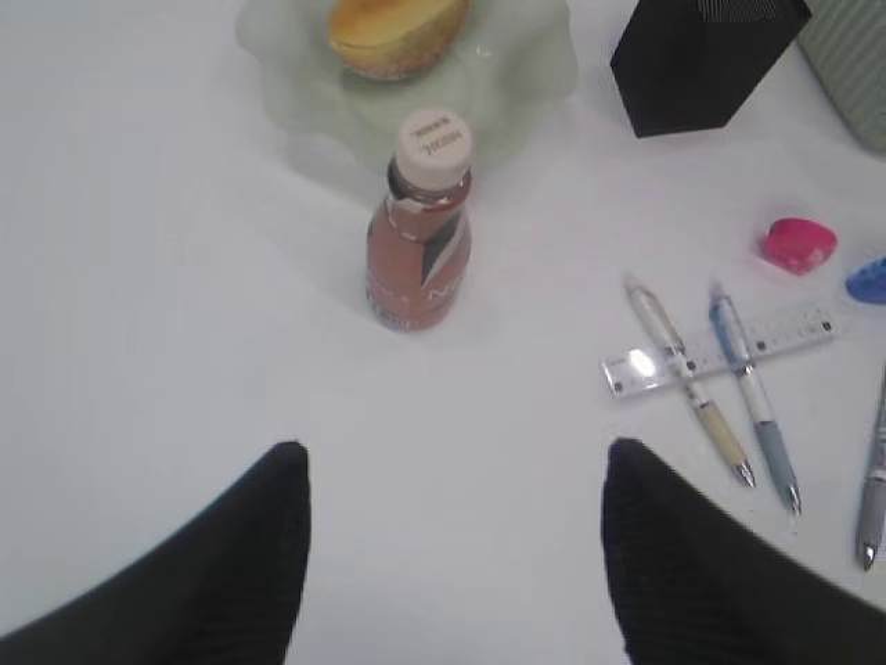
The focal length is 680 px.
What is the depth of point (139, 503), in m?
0.365
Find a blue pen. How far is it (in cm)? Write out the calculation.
Location: (730, 331)
Edge pixels: (712, 288), (799, 513)
Size in pixels = √((799 − 712)² + (513 − 288)²) = 241 px
Real size ≈ 14.5 cm
Distance from the camera = focal length × real size / size in pixels = 680 × 14.5 / 241 = 40.9 cm
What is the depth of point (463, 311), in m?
0.427
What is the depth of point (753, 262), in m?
0.463
